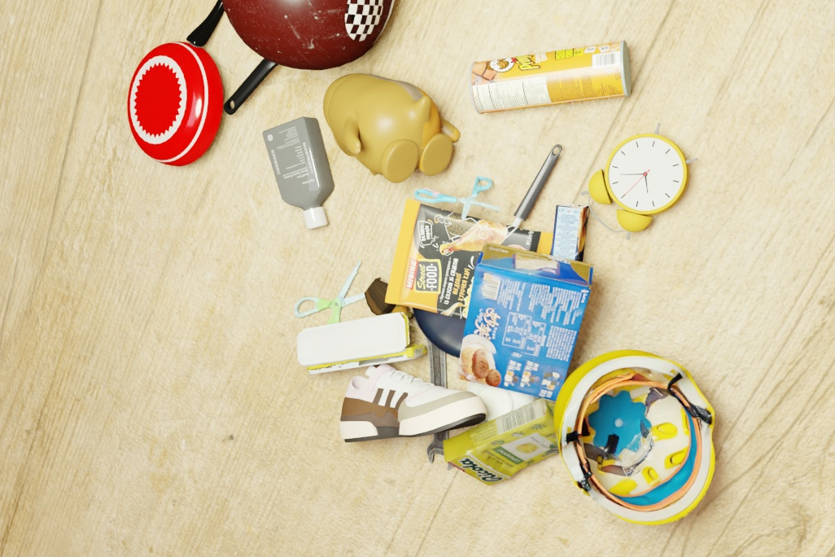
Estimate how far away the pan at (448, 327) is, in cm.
111.4
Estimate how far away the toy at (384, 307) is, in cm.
118.8
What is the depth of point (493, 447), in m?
1.090
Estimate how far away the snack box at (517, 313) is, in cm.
104.7
